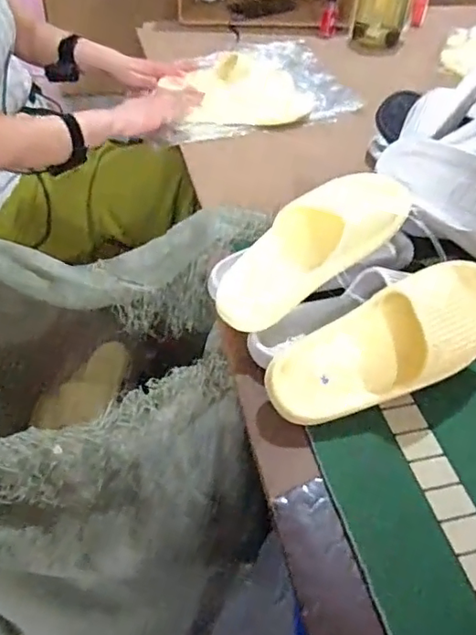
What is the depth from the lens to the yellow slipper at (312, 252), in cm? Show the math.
Edges: (217, 312), (398, 181)
Physical size across the line of sight ≈ 25.0 cm
Apparent size = √((398 − 217)² + (312 − 181)²) = 223 px
Focal length ≈ 560 px
Depth = focal length × physical size / apparent size = 560 × 25.0 / 223 = 62.8 cm
